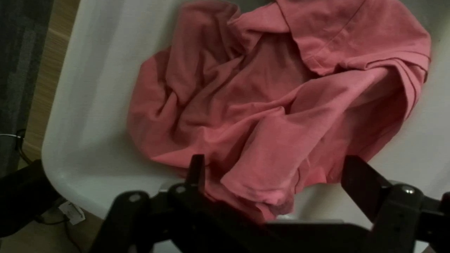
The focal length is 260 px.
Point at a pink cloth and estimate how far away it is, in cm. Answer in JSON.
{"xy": [278, 90], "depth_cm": 23.6}
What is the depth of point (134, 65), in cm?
22.0
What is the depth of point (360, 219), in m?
0.25
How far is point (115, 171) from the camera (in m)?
0.23
